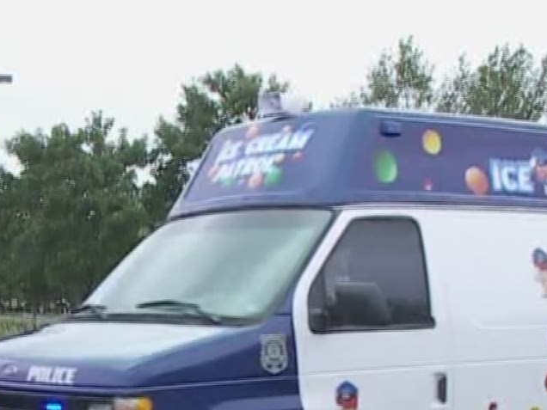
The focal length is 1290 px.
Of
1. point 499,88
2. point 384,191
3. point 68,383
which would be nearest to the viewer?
point 68,383

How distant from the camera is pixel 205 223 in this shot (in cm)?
760

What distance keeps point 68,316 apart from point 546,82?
2910 centimetres

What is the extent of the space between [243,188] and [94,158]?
103 feet

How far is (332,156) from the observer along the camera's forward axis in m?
7.29

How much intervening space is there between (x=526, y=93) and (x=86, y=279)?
44.3 ft

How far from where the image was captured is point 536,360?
7.71m

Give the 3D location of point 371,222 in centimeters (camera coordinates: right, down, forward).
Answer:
(52, 10, 720)

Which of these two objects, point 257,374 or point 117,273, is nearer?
point 257,374

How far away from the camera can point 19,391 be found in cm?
634

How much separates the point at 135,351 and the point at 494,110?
91.8ft

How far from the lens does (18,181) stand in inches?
1576

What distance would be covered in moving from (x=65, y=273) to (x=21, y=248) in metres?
1.72

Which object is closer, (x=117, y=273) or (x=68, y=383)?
(x=68, y=383)

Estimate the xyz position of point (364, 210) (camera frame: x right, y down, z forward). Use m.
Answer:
(0.48, 0.03, 7.19)

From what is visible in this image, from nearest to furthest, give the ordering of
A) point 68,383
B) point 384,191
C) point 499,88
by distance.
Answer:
1. point 68,383
2. point 384,191
3. point 499,88

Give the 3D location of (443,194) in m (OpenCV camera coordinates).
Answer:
(0.96, -0.05, 7.65)

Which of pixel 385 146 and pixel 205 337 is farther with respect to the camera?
pixel 385 146

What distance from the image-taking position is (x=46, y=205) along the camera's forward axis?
3804 centimetres

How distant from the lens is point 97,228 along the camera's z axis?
125 ft

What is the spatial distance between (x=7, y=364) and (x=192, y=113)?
1291 inches

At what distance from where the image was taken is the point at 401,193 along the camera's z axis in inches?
293

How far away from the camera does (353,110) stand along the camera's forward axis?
7427mm
